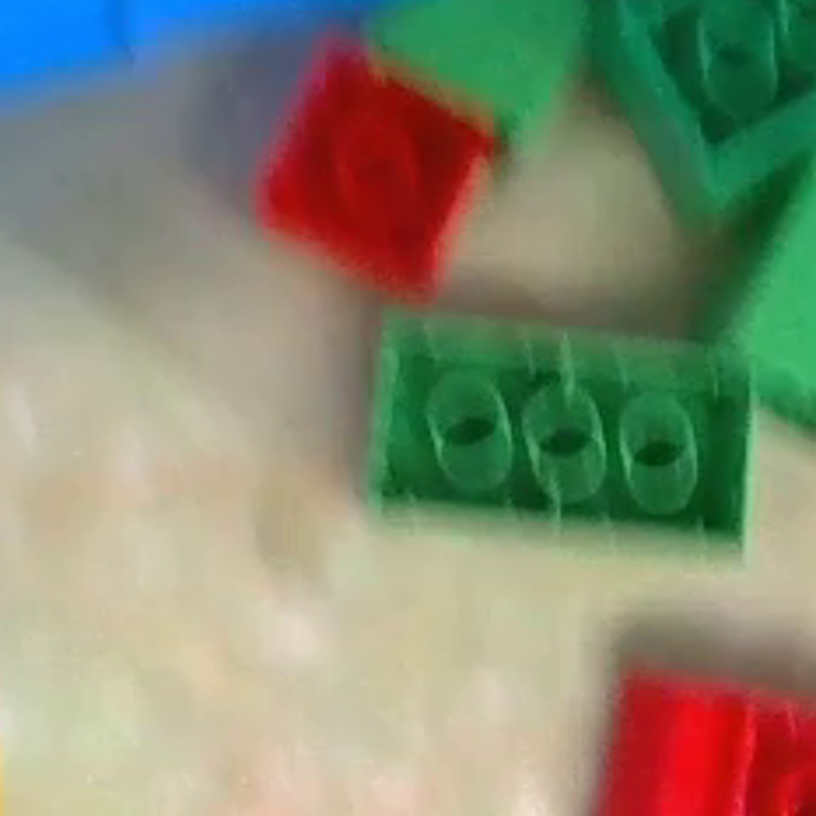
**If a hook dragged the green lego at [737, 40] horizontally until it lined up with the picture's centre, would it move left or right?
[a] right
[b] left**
b

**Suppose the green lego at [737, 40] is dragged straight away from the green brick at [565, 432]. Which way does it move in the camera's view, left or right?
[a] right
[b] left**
a

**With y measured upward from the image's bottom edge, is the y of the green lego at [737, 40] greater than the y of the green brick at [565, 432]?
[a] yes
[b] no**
a

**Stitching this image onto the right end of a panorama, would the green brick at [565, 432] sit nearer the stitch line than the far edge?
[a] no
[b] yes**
a

